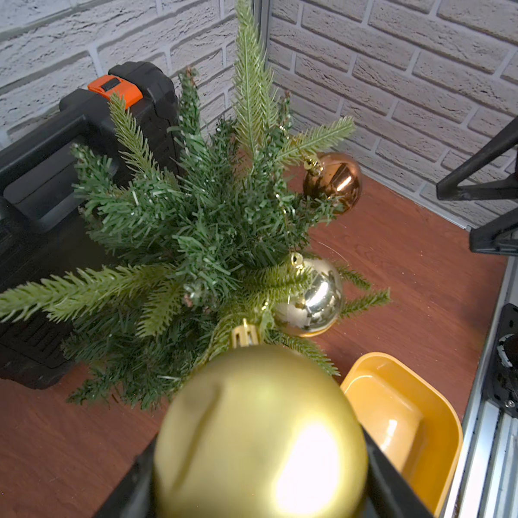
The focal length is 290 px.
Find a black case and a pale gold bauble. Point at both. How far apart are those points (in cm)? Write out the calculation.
Black case: pixel (20, 240), depth ≈ 27.6 cm
Pale gold bauble: pixel (308, 314), depth ≈ 18.9 cm
Gap across the image ≈ 26.5 cm
Depth gap = 27.6 - 18.9 = 8.7 cm
Total distance = √(gap across the image² + depth gap²) = √(26.5² + 8.7²) = 27.9 cm
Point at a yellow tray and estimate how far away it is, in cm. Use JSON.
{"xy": [409, 418], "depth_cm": 45.7}
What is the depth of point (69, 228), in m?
0.32
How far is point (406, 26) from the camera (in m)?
0.56
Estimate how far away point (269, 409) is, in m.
0.07
